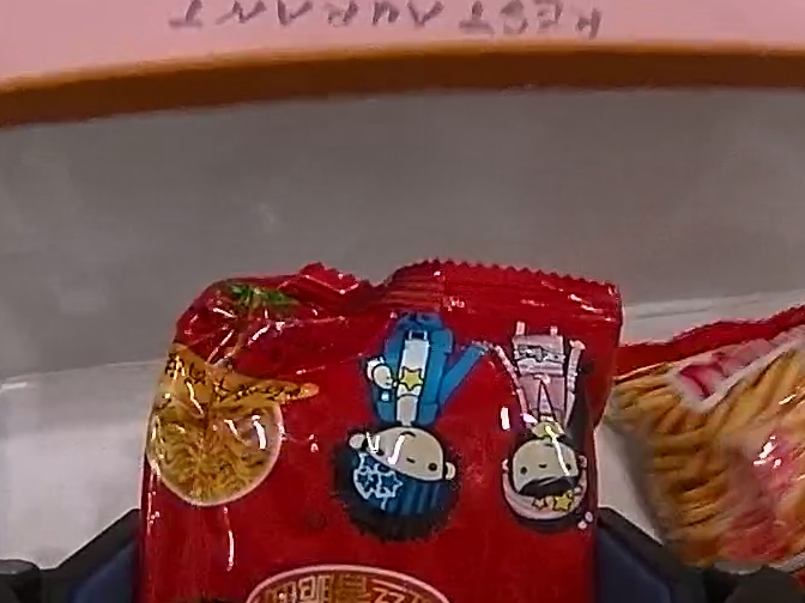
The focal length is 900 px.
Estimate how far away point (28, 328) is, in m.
0.21
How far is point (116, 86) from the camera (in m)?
0.15
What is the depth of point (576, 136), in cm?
18.5
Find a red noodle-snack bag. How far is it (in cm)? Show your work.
Position in the image: (369, 473)
Edge pixels: (142, 515), (591, 540)
Size in pixels = √((591 - 142)² + (540 - 515)²) = 450 px
Actual size ≈ 6.8 cm
Depth = focal length × actual size / size in pixels = 900 × 6.8 / 450 = 13.6 cm
